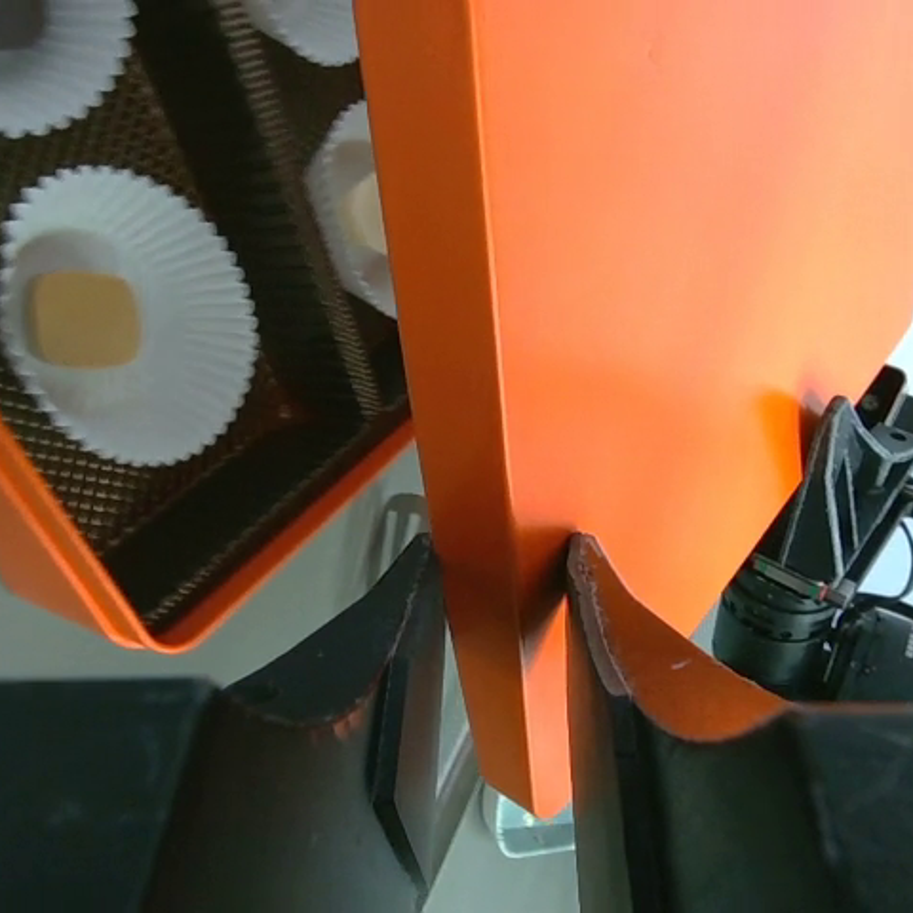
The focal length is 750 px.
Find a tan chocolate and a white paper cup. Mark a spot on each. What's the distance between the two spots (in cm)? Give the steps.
Tan chocolate: at (86, 318), depth ≈ 19.3 cm
White paper cup: at (185, 381), depth ≈ 21.2 cm
Gap in the image plane ≈ 2.3 cm
Depth gap = 21.2 - 19.3 = 1.9 cm
Distance = √(gap in the image plane² + depth gap²) = √(2.3² + 1.9²) = 3.0 cm
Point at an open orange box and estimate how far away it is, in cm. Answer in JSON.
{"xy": [14, 491], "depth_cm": 15.3}
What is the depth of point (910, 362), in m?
0.776
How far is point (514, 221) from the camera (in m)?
0.103
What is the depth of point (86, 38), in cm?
17.7
